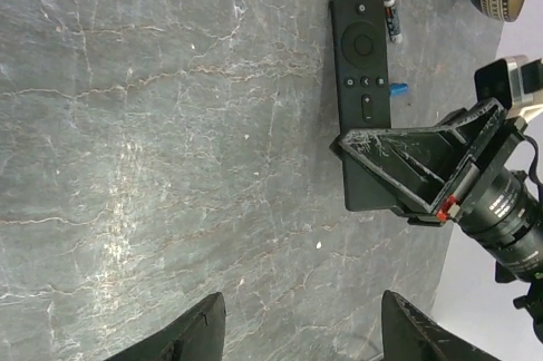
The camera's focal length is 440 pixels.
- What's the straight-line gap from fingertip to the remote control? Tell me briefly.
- Something like 251 millimeters.
